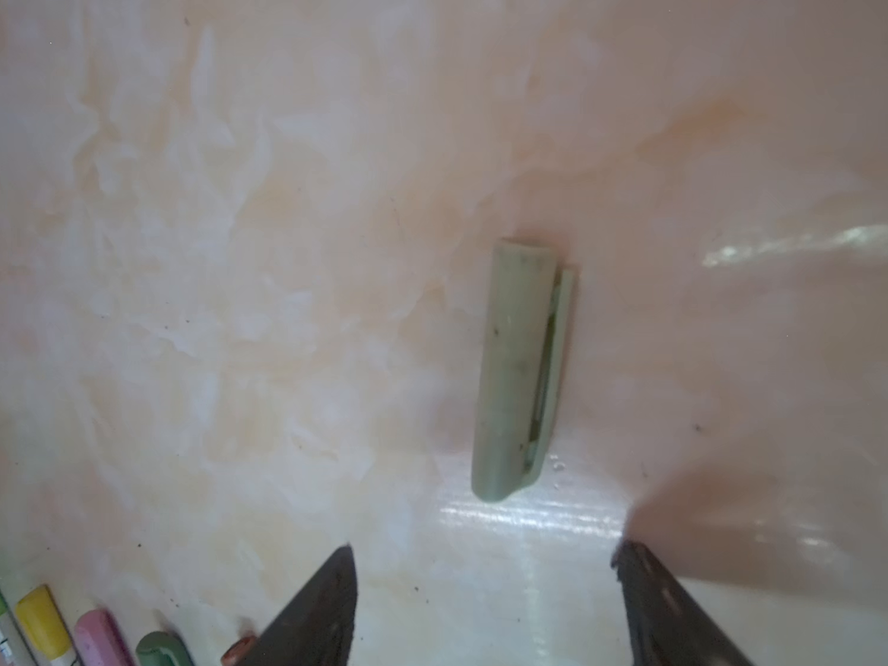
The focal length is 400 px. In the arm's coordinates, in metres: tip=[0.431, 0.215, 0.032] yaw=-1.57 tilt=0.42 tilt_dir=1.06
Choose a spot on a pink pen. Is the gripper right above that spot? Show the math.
Pink pen: pixel (104, 654)
Going straight down, the gripper lands at: (505, 520)
Error right in the image ≈ -0.221 m
Error up in the image ≈ -0.133 m
Image right, in the arm's axes = (cos(yaw), sin(yaw)) = (cos(-1.57), sin(-1.57)) = (0.001, -1.000)
Image up, in the arm's axes = (-sin(yaw), cos(yaw)) = (1.000, 0.001)
Move = error right × image right + error up × image up = -0.221 × (0.001, -1.000) + (-0.133) × (1.000, 0.001) = (-0.133, 0.221) m
Target = tip + move = (0.431, 0.215) + (-0.133, 0.221) = (0.298, 0.436) m
Length of the move = √((-0.133)² + 0.221²) = 0.258 m
Lined up (within 0.02 m)? 0.258 ≥ 0.02, so no
